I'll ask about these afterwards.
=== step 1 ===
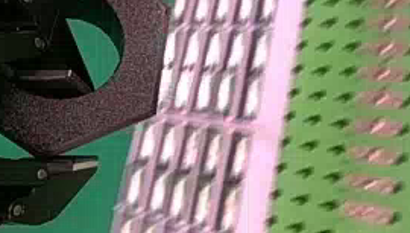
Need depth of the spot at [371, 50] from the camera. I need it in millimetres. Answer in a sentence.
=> Looking through the camera, the spot at [371, 50] is about 589 millimetres away.
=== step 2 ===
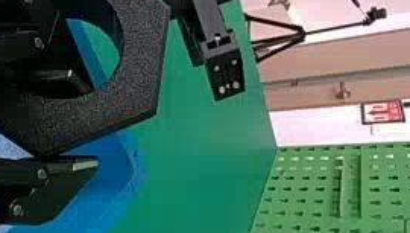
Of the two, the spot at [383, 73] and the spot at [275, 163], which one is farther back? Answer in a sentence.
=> As for the spot at [383, 73] and the spot at [275, 163], the farther away is the spot at [383, 73].
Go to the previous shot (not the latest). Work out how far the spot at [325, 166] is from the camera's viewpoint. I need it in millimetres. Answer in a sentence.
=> Along the camera's viewing axis, the spot at [325, 166] is 575 millimetres out.
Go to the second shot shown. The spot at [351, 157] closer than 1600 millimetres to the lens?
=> Yes
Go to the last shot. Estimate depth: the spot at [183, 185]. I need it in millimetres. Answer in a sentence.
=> The estimated depth of the spot at [183, 185] from the camera is 622 millimetres.
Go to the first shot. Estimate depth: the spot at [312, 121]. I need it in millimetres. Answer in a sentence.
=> The distance from the camera to the spot at [312, 121] is 609 millimetres.
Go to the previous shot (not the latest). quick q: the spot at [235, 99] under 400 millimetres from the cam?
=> No
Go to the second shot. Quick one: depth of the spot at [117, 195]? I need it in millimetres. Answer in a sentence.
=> The image puts the spot at [117, 195] at a depth of 338 millimetres.
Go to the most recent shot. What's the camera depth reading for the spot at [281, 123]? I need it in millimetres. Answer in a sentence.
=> The spot at [281, 123] has a depth from the camera of 1529 millimetres.
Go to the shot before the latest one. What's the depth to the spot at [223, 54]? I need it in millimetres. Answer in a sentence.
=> The image puts the spot at [223, 54] at a depth of 544 millimetres.
